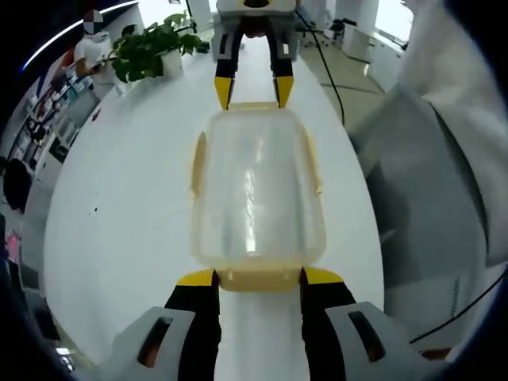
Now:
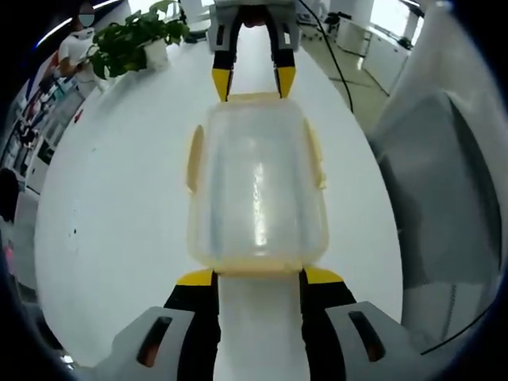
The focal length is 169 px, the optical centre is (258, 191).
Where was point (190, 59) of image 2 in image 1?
[201, 67]
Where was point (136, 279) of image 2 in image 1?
[148, 244]
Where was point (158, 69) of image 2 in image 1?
[173, 76]
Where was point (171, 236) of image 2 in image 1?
[182, 207]
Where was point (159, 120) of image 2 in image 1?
[175, 120]
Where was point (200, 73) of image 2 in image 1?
[210, 82]
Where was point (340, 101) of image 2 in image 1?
[328, 106]
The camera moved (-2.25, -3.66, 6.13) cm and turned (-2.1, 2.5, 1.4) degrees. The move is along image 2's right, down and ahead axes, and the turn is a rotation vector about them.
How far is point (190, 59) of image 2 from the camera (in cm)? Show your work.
Same point in image 1: (201, 67)
Lens distortion: too large to triangulate
Estimated depth ≈ 40.1 cm
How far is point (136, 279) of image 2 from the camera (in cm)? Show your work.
Same point in image 1: (148, 244)
Lens distortion: too large to triangulate
Estimated depth ≈ 16.5 cm
